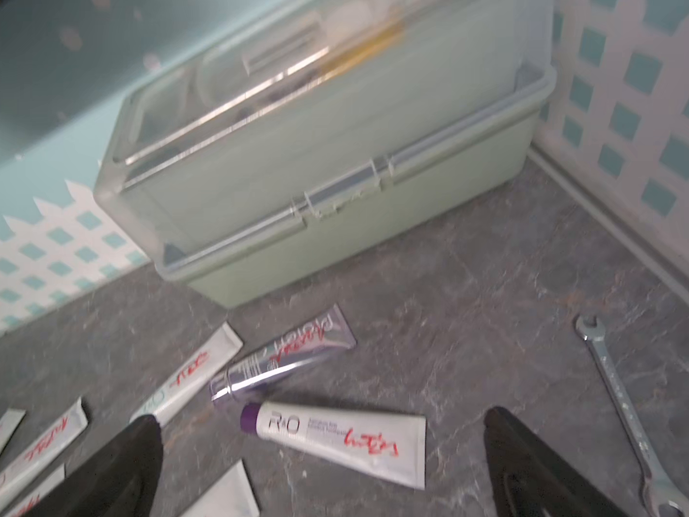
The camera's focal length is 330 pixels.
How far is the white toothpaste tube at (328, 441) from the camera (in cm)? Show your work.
Actual size ≈ 16.6 cm
Edges: (247, 432), (424, 453)
Size in pixels = sqrt((424 - 247)^2 + (453 - 432)^2) = 178 px
Depth = focal length * actual size / size in pixels = 330 * 16.6 / 178 = 30.8 cm
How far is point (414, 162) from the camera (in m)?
0.316
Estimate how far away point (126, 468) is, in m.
0.081
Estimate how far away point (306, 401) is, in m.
0.343
